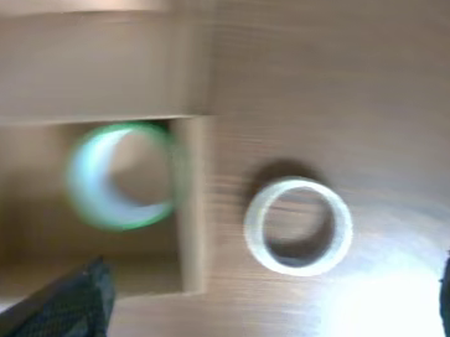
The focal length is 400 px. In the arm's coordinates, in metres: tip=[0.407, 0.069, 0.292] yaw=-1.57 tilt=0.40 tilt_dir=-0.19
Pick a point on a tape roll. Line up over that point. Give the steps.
Tape roll: pixel (310, 265)
Spot straight below the gripper: (255, 154)
Error right in the picture ≈ 0.054 m
Error up in the picture ≈ -0.109 m
Picture right, in the arm's axes = (cos(yaw), sin(yaw)) = (cos(-1.57), sin(-1.57)) = (0.001, -1.000)
Picture up, in the arm's axes = (-sin(yaw), cos(yaw)) = (1.000, 0.001)
Move = error right × picture right + error up × picture up = 0.054 × (0.001, -1.000) + (-0.109) × (1.000, 0.001) = (-0.109, -0.054) m
Goal = tip + move = (0.407, 0.069) + (-0.109, -0.054) = (0.298, 0.015) m
Distance to move = √((-0.109)² + (-0.054)²) = 0.122 m
Lined up already (within 0.02 m)? 0.122 ≥ 0.02, so no
